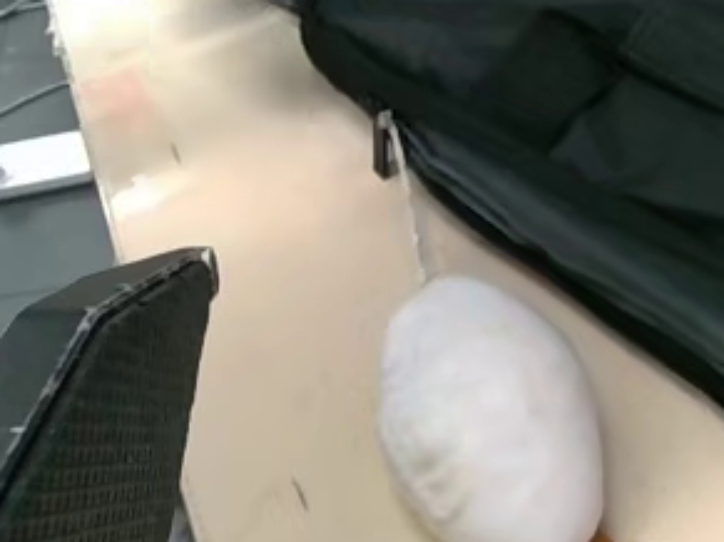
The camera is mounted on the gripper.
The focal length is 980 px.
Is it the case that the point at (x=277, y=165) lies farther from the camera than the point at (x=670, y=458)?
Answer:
Yes.
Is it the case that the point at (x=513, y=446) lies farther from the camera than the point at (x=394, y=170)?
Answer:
No.
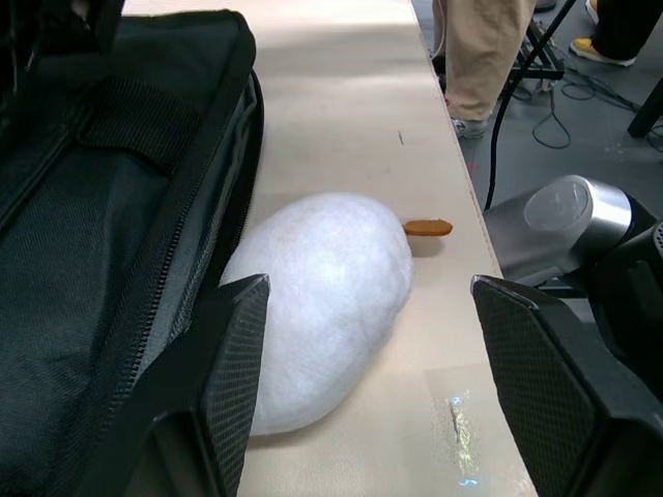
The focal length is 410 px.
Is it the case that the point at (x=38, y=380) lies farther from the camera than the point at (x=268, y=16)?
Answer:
No.
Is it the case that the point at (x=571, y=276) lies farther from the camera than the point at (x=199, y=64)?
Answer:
Yes.
